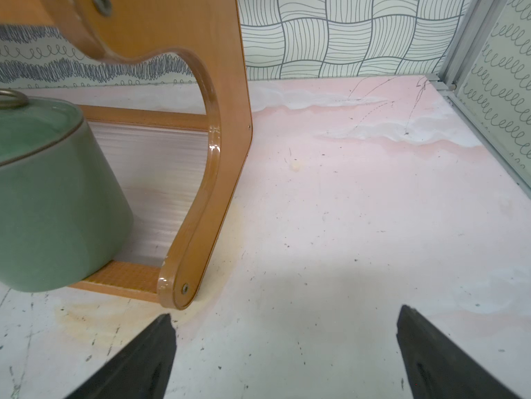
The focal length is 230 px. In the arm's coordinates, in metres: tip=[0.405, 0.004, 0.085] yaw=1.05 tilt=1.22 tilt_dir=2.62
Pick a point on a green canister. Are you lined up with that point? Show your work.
Green canister: at (44, 218)
Where the gripper would land, going straight down: (285, 360)
Error right in the image ≈ -0.123 m
Error up in the image ≈ 0.042 m
Image right, in the arm's axes = (cos(yaw), sin(yaw)) = (cos(1.05), sin(1.05)) = (0.498, 0.867)
Image up, in the arm's axes = (-sin(yaw), cos(yaw)) = (-0.867, 0.498)
Move = error right × image right + error up × image up = -0.123 × (0.498, 0.867) + 0.042 × (-0.867, 0.498) = (-0.098, -0.086) m
Goal = tip + move = (0.405, 0.004) + (-0.098, -0.086) = (0.307, -0.082) m
Length of the move = √((-0.098)² + (-0.086)²) = 0.130 m
Lined up (within 0.02 m)? 0.130 ≥ 0.02, so no
